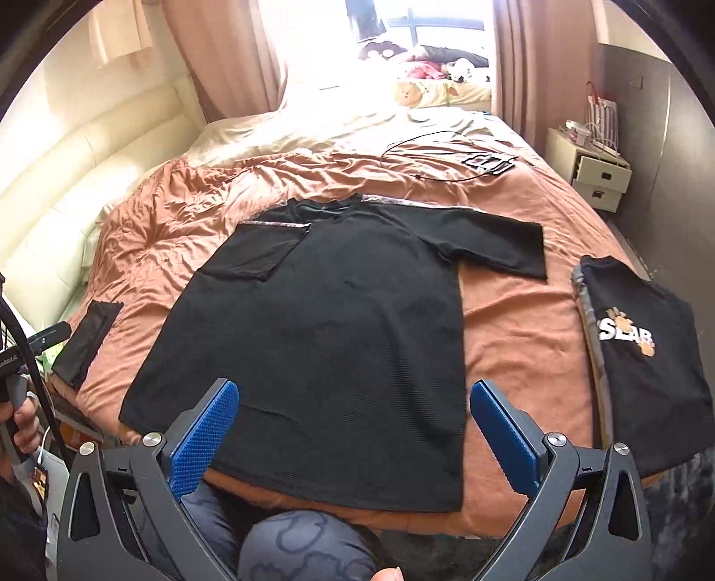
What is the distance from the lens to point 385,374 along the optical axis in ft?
1.254

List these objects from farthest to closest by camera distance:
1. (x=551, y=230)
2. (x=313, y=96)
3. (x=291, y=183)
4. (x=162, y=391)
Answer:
(x=313, y=96) > (x=291, y=183) > (x=551, y=230) > (x=162, y=391)

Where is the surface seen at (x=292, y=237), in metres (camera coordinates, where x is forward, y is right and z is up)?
(0.641, -0.147, 0.159)

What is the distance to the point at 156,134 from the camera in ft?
3.606

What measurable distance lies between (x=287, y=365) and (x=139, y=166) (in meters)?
1.427

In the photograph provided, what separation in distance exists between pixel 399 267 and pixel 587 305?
36.8 centimetres

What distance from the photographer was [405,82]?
1262 millimetres

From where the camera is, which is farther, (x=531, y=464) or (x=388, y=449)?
(x=388, y=449)

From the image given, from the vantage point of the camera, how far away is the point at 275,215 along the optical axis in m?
0.722

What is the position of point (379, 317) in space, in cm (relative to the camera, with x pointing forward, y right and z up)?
(45.7, 3.9, -2.0)

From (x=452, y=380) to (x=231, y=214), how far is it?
2.495ft

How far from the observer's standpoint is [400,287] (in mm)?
499

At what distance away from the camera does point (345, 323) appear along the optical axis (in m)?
0.460

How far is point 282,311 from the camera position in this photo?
0.498 m

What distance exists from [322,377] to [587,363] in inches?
17.37

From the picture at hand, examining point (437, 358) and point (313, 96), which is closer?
point (437, 358)

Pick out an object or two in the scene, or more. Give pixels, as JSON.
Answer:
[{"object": "cable", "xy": [447, 152]}, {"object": "folded black printed shirt", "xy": [644, 358]}]

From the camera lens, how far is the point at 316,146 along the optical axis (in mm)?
1002
